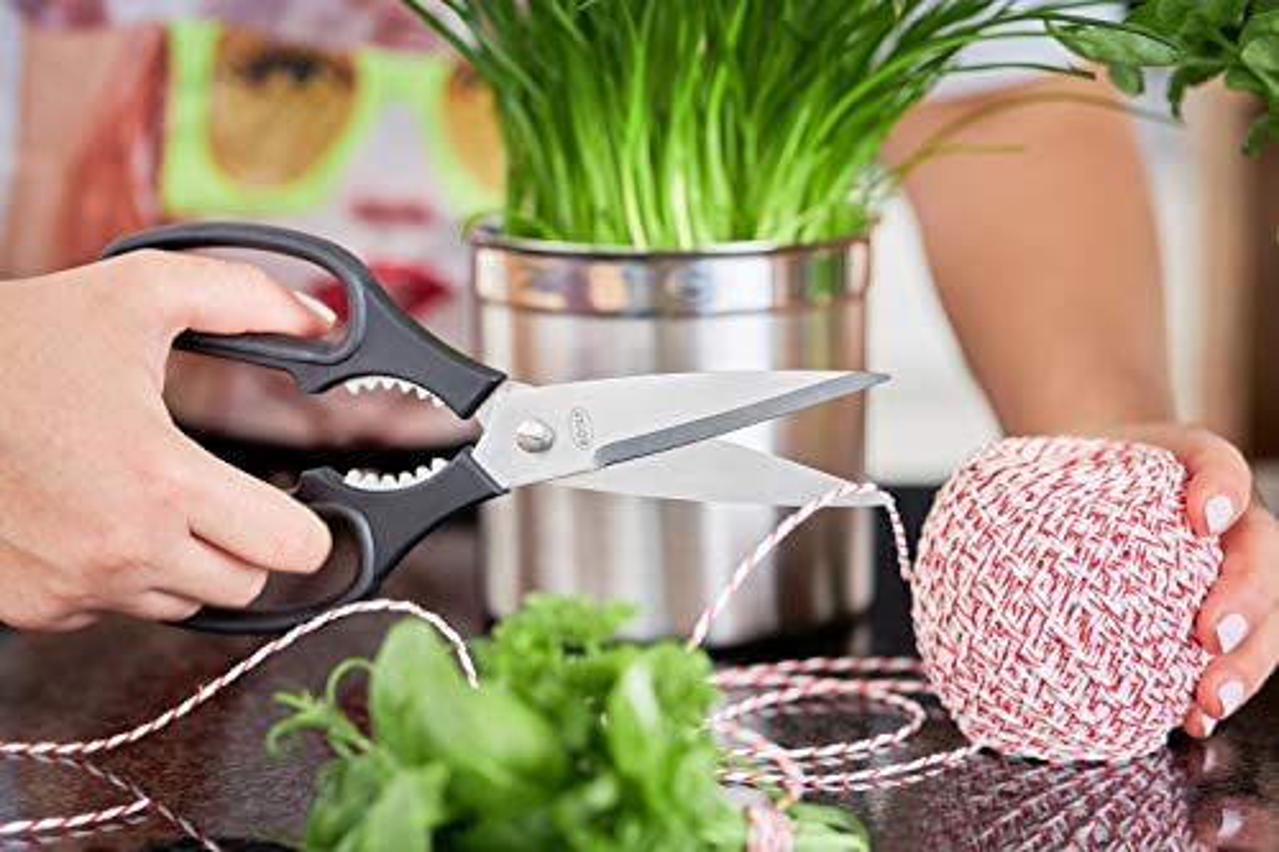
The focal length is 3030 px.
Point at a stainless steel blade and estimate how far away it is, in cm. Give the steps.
Location: (635, 418)
Opposite edges: (477, 449), (886, 377)
Size in pixels = √((886 − 477)² + (449 − 377)²) = 415 px
Real size ≈ 10.7 cm
Depth = focal length × real size ÷ size in pixels = 3030 × 10.7 ÷ 415 = 78.1 cm
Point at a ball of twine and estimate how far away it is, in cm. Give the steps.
Location: (1062, 597)
Opposite edges: (1060, 438), (1067, 758)
Size in pixels = √((1067 − 1060)² + (758 − 438)²) = 320 px
Real size ≈ 7.9 cm
Depth = focal length × real size ÷ size in pixels = 3030 × 7.9 ÷ 320 = 74.8 cm
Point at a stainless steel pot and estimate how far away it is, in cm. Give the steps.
Location: (681, 336)
Opposite edges: (625, 249), (737, 643)
Size in pixels = √((737 − 625)² + (643 − 249)²) = 410 px
Real size ≈ 11.4 cm
Depth = focal length × real size ÷ size in pixels = 3030 × 11.4 ÷ 410 = 84.2 cm
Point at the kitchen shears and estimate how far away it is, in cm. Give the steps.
Location: (510, 423)
Opposite edges: (103, 254), (878, 500)
Size in pixels = √((878 − 103)² + (500 − 254)²) = 813 px
Real size ≈ 21.0 cm
Depth = focal length × real size ÷ size in pixels = 3030 × 21.0 ÷ 813 = 78.3 cm
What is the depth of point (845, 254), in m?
0.861
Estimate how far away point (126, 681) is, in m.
0.843
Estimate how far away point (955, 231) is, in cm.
111.5
